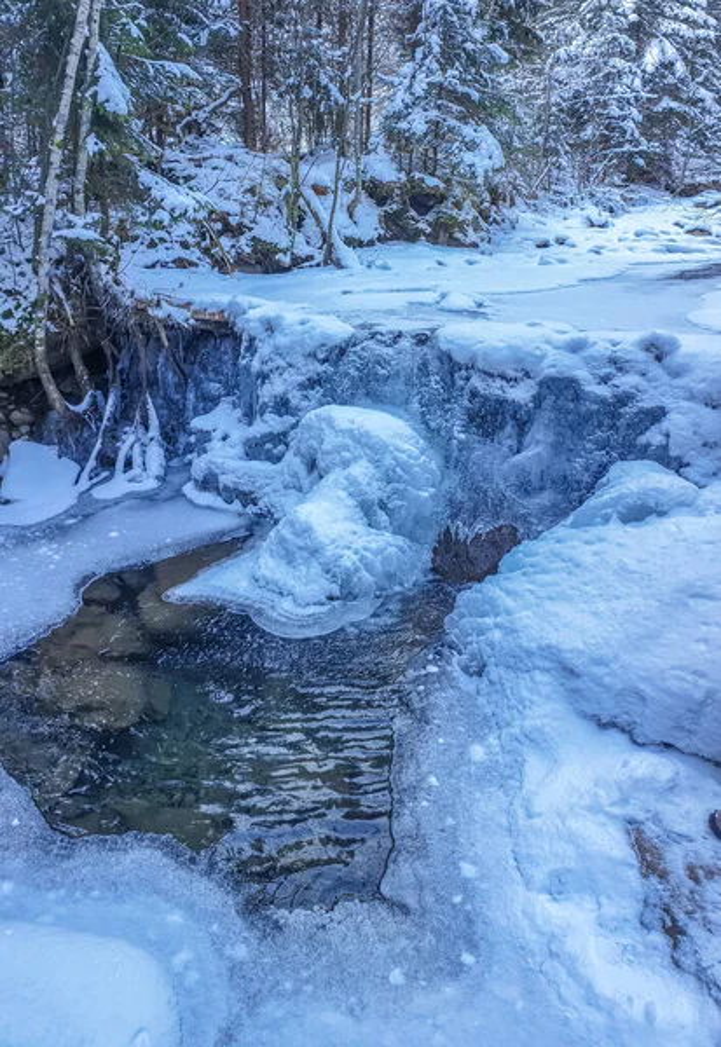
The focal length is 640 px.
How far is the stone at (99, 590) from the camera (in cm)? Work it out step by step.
Endpoints: (82, 592), (121, 592)
Physical span ≈ 34.7 cm
Span in the image = 121 - 82 = 39 px
Distance = focal length · physical span / span in the image = 640 · 34.7 / 39 = 569.4 cm
